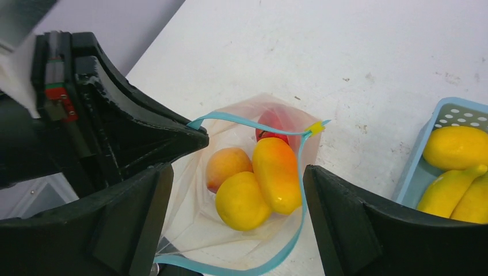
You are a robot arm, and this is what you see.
In this photo, the way the mango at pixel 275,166 must go, left or right, to reach the basket at pixel 458,111 is right.
To reach the bag at pixel 216,250, the basket at pixel 458,111 would have to move horizontally in the image, toward the left.
The vertical direction in the picture that takes the basket at pixel 458,111 to the bag at pixel 216,250 is down.
